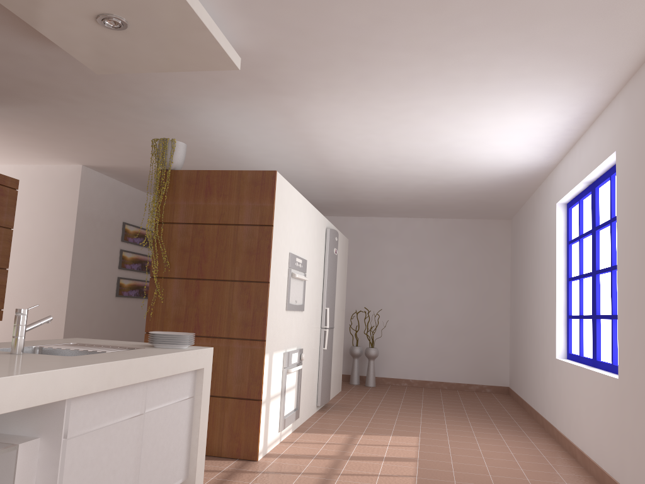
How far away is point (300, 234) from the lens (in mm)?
4789

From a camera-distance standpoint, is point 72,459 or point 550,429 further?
point 550,429

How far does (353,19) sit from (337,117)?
1.45 metres

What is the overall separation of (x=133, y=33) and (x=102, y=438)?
6.35 ft

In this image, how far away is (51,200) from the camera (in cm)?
626

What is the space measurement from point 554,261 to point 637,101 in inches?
89.9

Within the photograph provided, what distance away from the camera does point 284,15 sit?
2832 millimetres

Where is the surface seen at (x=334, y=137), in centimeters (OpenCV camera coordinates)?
(10, -89, 476)

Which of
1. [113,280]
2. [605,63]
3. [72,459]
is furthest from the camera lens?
[113,280]

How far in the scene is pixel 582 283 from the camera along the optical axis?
185 inches

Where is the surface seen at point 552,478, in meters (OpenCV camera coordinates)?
(1.54, 1.58, 3.73)

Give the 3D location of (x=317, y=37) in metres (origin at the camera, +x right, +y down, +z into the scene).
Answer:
(-0.03, -1.11, 3.04)

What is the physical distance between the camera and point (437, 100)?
384 cm

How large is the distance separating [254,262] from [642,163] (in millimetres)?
2472

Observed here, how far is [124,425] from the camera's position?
2.21m

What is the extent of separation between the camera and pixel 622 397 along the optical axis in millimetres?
3322

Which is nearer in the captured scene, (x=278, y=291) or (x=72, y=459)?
(x=72, y=459)

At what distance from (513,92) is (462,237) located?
4844 mm

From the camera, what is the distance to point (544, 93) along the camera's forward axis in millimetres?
3623

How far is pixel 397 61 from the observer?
3278 millimetres

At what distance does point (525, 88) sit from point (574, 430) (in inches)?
105

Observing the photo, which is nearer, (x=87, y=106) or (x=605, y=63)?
(x=605, y=63)

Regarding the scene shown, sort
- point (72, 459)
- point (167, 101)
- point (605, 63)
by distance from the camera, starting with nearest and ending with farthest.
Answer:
point (72, 459) < point (605, 63) < point (167, 101)
